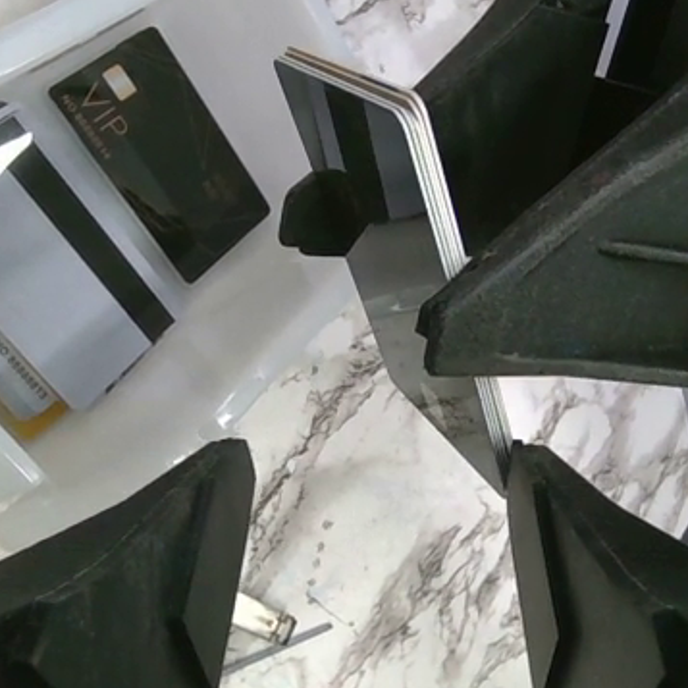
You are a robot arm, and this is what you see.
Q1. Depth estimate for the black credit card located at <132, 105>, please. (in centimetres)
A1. 28.2 centimetres, roughly.

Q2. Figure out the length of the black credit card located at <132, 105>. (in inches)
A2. Best guess, 3.3 inches.

